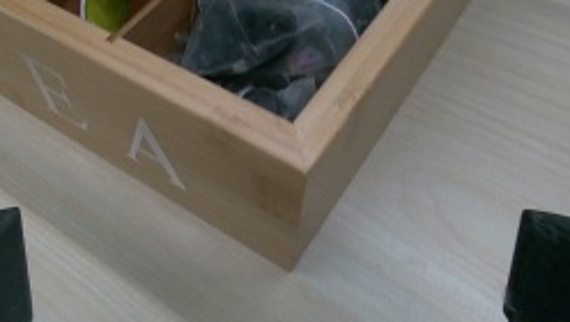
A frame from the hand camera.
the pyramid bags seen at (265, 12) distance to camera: 172 mm
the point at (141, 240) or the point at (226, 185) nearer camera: the point at (226, 185)
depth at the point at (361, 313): 190 mm
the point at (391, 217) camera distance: 214 mm
